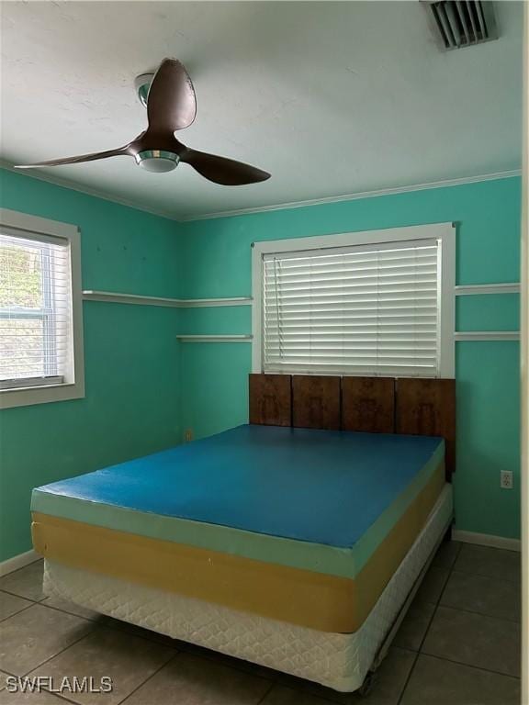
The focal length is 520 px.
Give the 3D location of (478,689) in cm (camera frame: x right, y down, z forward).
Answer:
(82, 129, 199)

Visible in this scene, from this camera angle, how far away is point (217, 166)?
2229mm

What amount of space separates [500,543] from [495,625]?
985 millimetres

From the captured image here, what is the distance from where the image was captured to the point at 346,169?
10.4ft

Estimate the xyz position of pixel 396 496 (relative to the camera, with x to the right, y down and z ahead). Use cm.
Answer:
(57, 62, 225)

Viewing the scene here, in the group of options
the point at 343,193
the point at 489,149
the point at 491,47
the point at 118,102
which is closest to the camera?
the point at 491,47

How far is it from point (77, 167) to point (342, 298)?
6.48 ft

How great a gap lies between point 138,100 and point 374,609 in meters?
2.29

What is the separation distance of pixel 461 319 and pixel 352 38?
2.07 meters

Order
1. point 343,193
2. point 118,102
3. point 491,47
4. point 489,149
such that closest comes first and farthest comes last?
point 491,47 < point 118,102 < point 489,149 < point 343,193

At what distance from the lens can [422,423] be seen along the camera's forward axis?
11.5 feet

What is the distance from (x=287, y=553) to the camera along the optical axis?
1.79m

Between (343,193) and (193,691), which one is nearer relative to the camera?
(193,691)

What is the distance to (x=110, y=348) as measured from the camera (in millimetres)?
3727

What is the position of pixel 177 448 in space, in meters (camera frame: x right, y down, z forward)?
(-0.53, 0.59, 3.17)

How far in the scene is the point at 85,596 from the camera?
228 cm

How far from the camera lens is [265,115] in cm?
242

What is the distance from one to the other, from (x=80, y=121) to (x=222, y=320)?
6.76 feet

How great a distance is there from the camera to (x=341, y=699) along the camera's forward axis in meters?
1.94

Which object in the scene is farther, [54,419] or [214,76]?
[54,419]

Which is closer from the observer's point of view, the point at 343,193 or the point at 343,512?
the point at 343,512

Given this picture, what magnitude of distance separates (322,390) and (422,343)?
778 mm

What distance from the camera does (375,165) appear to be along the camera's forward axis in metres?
3.12
